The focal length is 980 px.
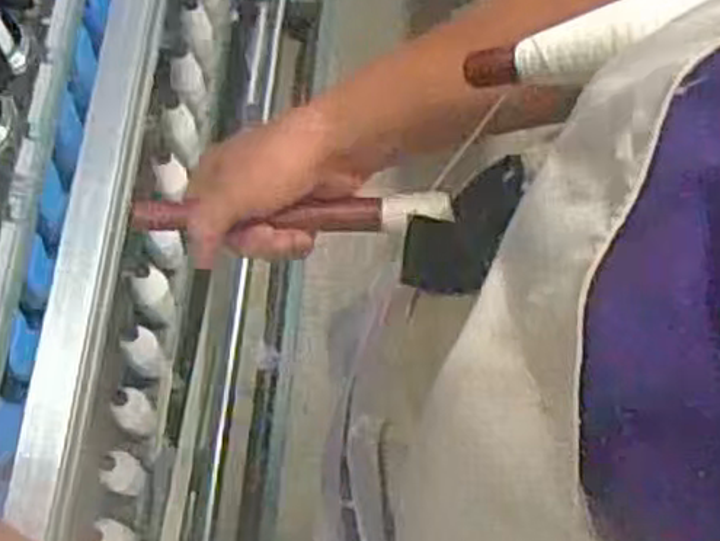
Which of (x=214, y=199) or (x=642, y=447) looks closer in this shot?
(x=642, y=447)

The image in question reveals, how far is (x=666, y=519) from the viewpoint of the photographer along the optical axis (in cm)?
23.4

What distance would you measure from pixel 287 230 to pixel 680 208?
34.7 cm

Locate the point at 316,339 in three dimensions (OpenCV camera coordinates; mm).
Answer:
(-60, 94, 1352)

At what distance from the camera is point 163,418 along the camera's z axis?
4.018 feet

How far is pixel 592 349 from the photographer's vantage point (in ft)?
0.88

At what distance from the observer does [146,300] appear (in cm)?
117.8

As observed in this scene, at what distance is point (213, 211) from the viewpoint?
1.866 feet

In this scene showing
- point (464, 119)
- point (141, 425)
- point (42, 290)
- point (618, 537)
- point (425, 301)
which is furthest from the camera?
point (141, 425)

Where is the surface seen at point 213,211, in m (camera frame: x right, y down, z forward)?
(-0.086, -0.034, 0.569)

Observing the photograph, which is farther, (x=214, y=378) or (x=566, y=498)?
(x=214, y=378)

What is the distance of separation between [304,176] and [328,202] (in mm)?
41

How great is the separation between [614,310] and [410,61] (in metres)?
0.28

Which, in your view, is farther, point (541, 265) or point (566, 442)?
point (541, 265)

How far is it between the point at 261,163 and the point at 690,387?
34.8 cm

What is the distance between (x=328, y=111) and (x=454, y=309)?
0.17 m

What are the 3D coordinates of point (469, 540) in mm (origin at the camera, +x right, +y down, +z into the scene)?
(30, 74, 276)

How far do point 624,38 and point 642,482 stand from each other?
22.3 cm

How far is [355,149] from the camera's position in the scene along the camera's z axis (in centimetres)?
54.9

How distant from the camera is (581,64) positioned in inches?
16.60

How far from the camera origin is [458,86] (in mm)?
523

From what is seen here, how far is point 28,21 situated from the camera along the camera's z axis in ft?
2.66

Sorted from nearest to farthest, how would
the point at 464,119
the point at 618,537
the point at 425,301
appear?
the point at 618,537 → the point at 425,301 → the point at 464,119
